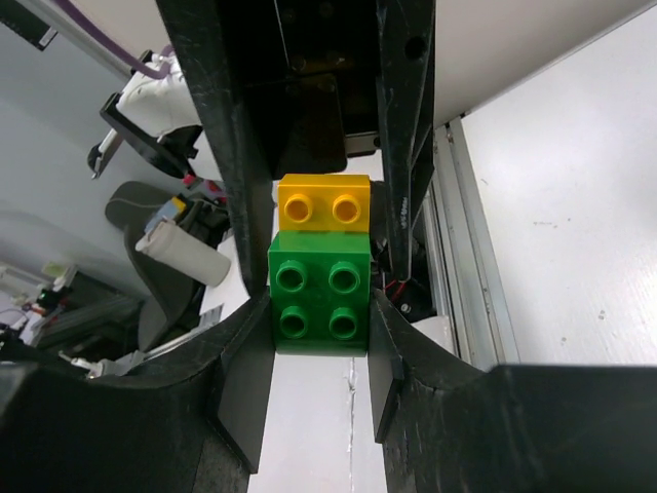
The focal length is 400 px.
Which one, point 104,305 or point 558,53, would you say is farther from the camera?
point 104,305

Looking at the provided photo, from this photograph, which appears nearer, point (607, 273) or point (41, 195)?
point (607, 273)

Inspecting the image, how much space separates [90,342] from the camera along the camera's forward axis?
2.780 metres

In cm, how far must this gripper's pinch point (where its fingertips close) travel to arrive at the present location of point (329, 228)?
2.7

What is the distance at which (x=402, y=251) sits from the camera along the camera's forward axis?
147 millimetres

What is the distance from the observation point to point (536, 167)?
0.512 m

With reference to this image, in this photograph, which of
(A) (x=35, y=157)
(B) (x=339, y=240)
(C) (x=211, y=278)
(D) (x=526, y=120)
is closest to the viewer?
(B) (x=339, y=240)

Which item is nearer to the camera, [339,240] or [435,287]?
[339,240]

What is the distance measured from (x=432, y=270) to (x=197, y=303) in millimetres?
1703

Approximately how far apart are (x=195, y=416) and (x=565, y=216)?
481 mm

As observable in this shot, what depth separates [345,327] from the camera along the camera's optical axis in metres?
0.131

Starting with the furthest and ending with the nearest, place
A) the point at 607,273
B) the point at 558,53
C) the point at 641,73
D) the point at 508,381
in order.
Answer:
the point at 558,53 → the point at 641,73 → the point at 607,273 → the point at 508,381

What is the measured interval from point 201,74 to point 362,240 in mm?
85

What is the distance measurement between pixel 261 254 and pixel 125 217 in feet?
9.088

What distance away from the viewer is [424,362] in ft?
0.258

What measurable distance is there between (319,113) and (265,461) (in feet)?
1.744

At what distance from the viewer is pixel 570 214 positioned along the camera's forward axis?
0.449m

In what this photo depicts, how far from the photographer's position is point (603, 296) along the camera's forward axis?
38.2 cm

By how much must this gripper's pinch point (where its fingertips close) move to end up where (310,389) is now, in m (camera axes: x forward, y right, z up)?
(0.426, -0.033, -0.190)

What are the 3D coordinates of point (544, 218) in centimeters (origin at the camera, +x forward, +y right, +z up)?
(46.8, 24.2, 3.0)

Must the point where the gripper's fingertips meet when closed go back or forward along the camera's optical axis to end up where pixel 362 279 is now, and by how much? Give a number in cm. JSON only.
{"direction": "back", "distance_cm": 2.5}

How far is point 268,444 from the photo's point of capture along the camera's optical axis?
0.575 metres

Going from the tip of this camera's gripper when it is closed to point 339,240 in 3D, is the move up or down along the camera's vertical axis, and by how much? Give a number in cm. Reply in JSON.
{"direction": "up", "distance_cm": 2.0}

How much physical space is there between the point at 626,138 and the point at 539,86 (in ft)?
0.576

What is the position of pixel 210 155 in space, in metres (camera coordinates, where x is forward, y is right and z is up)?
(0.476, -0.150, 0.104)

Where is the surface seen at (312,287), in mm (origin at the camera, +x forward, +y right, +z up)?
(126, -8, -14)

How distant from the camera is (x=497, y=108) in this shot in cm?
62.1
